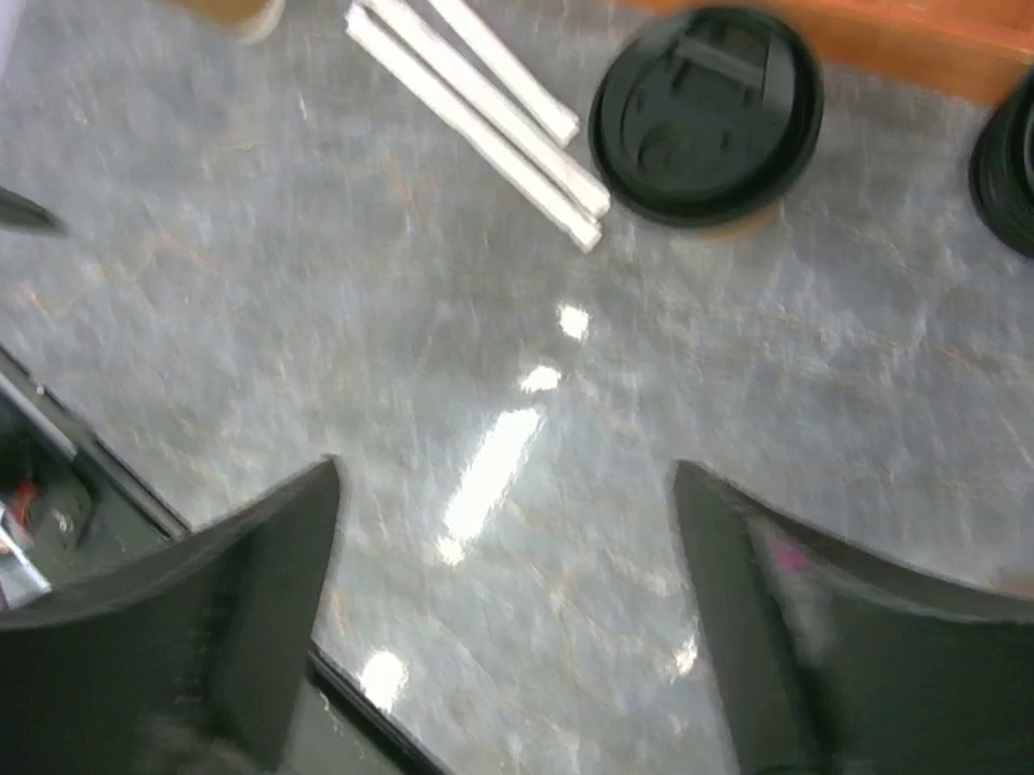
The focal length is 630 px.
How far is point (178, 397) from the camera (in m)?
0.489
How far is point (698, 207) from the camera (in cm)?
24.0
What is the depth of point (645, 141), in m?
0.242
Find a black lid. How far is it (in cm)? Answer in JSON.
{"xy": [705, 120], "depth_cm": 23.3}
